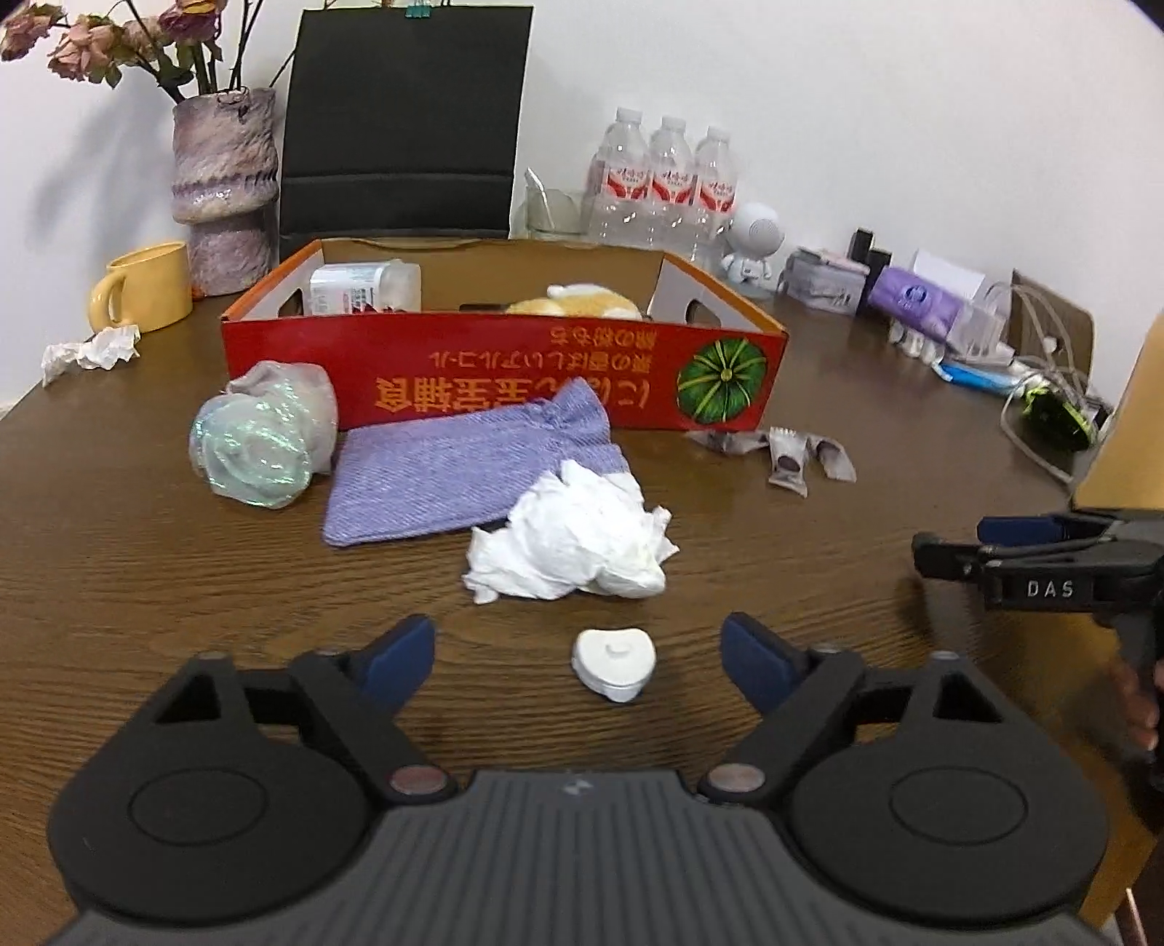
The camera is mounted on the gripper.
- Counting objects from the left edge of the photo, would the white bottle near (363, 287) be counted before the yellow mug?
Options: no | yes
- no
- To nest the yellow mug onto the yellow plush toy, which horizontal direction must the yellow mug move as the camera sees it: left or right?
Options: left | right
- right
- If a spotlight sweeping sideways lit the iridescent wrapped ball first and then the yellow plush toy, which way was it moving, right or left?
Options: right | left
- right
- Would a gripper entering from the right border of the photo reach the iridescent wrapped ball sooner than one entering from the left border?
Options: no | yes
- no
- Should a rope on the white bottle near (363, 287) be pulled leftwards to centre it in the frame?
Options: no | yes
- no
